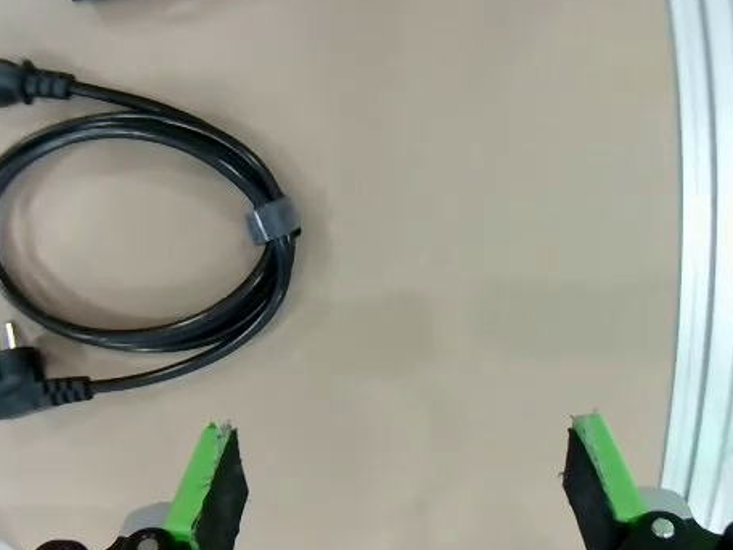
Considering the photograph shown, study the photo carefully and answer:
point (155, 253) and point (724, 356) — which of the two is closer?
point (155, 253)

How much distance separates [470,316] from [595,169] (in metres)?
0.082

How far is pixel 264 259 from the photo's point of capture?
22.7 cm

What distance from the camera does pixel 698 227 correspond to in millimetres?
374

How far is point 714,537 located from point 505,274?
15.9 cm

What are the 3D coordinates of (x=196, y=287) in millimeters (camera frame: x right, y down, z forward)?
(-74, 5, 246)

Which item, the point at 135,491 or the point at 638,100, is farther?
the point at 135,491

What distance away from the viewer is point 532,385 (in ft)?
0.812

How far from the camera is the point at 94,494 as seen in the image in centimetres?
26.8

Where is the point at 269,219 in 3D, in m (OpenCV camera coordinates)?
(-0.037, -0.021, 0.216)

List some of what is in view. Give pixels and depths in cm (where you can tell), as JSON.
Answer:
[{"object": "tan table", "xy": [473, 127], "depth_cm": 22.9}, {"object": "black coiled plug-ended cable", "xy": [272, 221]}]

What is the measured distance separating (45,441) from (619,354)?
0.287m

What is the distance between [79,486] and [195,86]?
0.208 m

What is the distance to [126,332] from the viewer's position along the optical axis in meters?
0.241

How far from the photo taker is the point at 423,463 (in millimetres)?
256

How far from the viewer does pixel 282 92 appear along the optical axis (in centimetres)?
23.0

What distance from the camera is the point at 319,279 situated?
24.3cm

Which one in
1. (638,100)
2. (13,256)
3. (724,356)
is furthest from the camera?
(724,356)
